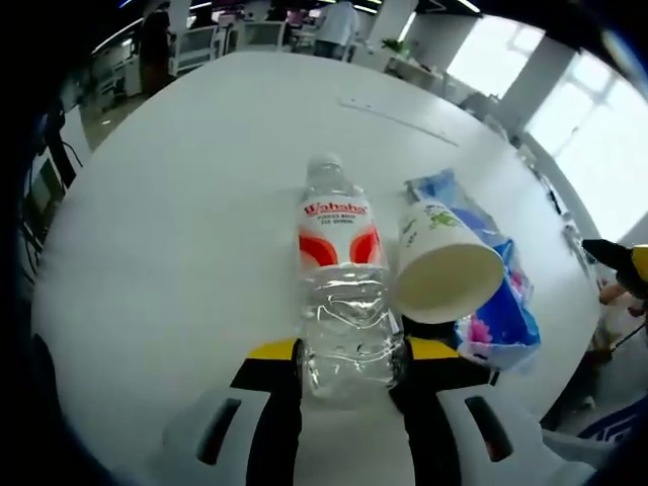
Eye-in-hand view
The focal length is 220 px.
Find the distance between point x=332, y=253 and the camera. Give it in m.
That's 0.108 metres.
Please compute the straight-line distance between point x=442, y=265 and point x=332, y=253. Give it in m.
Straight line: 0.060 metres.
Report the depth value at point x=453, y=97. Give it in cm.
Point x=453, y=97 sits about 213.5 centimetres away.
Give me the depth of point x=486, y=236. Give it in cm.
Roughly 19.5 centimetres.
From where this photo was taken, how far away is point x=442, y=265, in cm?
10.8 centimetres, roughly.
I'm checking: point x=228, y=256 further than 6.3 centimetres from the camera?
Yes.
